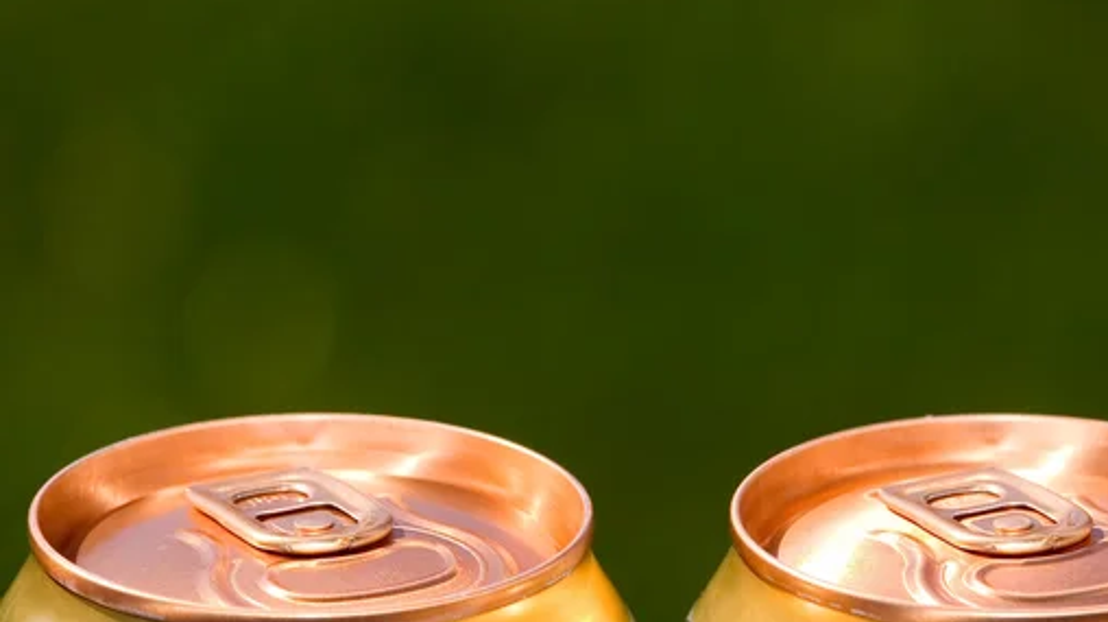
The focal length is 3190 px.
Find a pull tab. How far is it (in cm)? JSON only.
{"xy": [991, 513], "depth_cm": 31.6}
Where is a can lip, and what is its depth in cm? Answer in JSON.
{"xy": [299, 618], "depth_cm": 28.5}
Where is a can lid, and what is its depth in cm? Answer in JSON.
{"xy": [308, 524], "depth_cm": 31.2}
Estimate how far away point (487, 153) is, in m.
0.405
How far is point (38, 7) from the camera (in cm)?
39.9
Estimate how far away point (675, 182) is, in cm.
40.6
